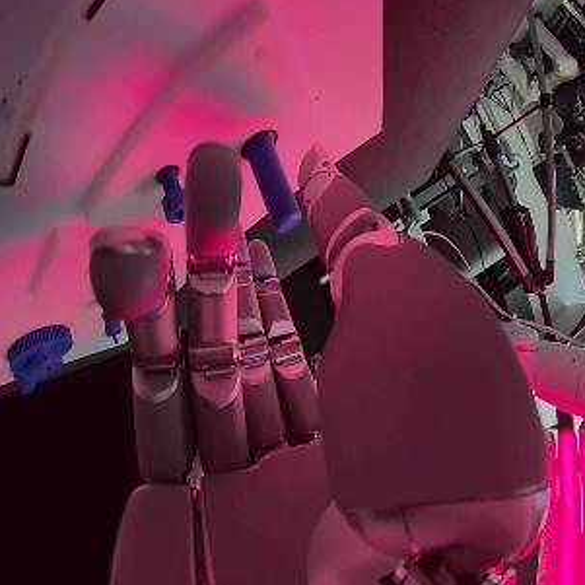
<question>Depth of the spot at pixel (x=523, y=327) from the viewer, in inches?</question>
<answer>Approx. 13.2 inches.</answer>
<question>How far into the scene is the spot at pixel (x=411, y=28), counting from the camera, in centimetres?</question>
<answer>Approx. 10.9 centimetres.</answer>
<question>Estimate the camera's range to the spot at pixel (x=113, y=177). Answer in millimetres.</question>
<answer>Approx. 100 millimetres.</answer>
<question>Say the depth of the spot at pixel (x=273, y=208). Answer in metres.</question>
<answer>Approx. 0.130 metres.</answer>
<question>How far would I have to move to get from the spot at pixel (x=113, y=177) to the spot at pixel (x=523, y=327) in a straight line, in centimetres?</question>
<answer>Approx. 54.1 centimetres.</answer>
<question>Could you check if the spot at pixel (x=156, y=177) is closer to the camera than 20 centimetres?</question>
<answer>Yes.</answer>
